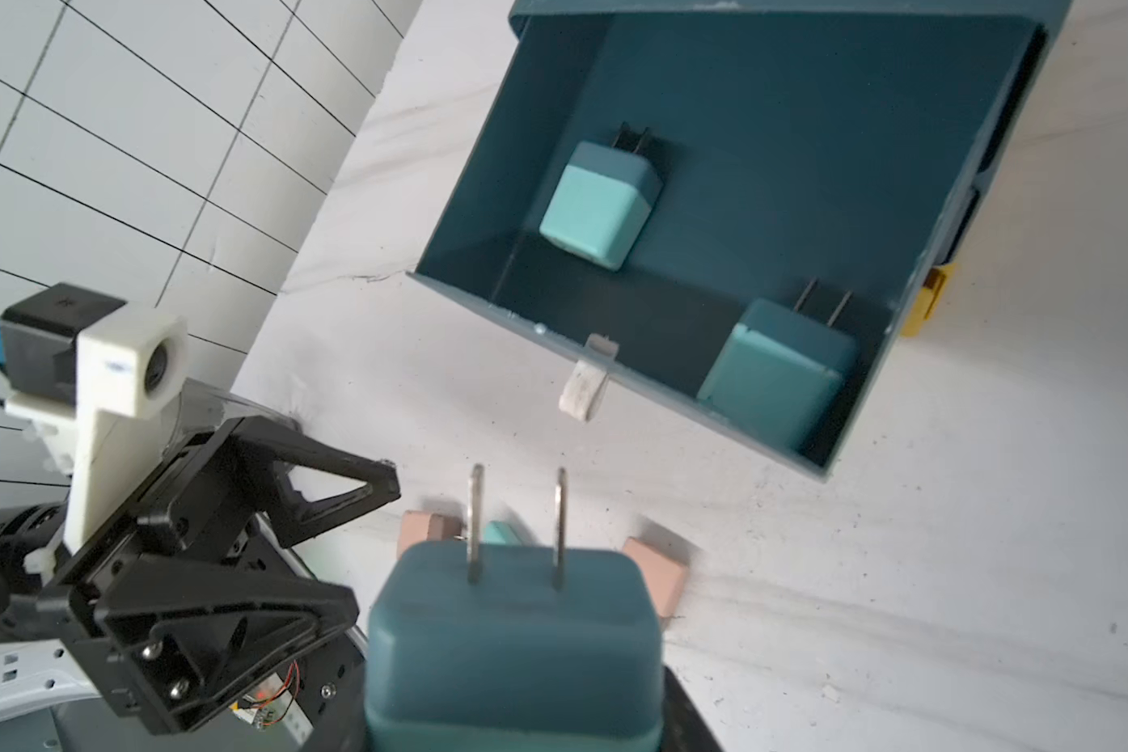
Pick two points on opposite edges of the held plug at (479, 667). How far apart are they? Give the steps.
True span: about 4.1 cm
Endpoints: (365, 669), (662, 665)
Span in the image = sqrt((662 - 365)^2 + (669 - 665)^2) = 297 px
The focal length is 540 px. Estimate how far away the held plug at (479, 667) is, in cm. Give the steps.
Depth = focal length * true span / span in the image = 540 * 4.1 / 297 = 7.5 cm
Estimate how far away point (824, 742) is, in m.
0.304
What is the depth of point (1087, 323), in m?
0.291
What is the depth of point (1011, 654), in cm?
27.5
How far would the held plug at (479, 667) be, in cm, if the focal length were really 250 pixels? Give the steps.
Depth = focal length * true span / span in the image = 250 * 4.1 / 297 = 3.5 cm
